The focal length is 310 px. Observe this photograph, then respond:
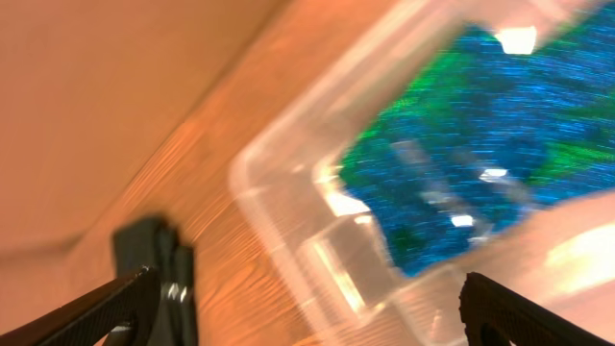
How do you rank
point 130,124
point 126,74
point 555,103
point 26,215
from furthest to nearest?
point 26,215
point 130,124
point 126,74
point 555,103

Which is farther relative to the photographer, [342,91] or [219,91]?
[219,91]

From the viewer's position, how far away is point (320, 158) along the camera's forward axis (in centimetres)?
36.9

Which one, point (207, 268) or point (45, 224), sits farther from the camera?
point (45, 224)

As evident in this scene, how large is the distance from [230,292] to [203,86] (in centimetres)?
31.2

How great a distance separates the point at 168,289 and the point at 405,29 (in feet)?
1.57

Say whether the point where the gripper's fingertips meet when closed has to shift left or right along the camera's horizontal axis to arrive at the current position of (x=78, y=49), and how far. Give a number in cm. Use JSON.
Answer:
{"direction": "left", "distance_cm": 24.0}

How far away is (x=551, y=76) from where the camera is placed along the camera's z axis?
236 mm

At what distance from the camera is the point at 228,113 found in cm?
46.2

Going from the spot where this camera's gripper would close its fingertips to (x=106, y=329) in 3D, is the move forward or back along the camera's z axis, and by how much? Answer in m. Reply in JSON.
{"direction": "back", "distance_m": 0.023}

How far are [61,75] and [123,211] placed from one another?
12.58 inches

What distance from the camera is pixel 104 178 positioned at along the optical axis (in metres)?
0.54

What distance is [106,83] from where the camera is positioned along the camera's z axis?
375mm

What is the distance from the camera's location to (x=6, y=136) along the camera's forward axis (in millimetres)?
365

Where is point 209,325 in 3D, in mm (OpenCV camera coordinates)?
(-159, 239, 489)

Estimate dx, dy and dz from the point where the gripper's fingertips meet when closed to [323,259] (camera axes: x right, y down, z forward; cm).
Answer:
(1.8, 7.5, 29.9)

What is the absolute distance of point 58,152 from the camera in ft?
1.41

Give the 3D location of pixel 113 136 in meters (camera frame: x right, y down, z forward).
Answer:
(-0.292, -0.055, 0.462)

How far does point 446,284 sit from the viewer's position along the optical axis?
32.6cm

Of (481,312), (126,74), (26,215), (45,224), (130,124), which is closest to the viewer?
(481,312)

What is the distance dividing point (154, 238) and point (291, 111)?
359 millimetres

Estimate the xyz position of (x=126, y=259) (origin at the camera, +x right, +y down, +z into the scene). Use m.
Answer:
(-0.306, 0.142, 0.516)

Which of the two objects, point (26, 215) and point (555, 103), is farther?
point (26, 215)

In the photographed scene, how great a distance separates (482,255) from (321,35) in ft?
1.01

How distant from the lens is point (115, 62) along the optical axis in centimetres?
35.9

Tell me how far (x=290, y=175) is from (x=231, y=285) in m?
0.23

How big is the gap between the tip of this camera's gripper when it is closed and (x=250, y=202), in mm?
187
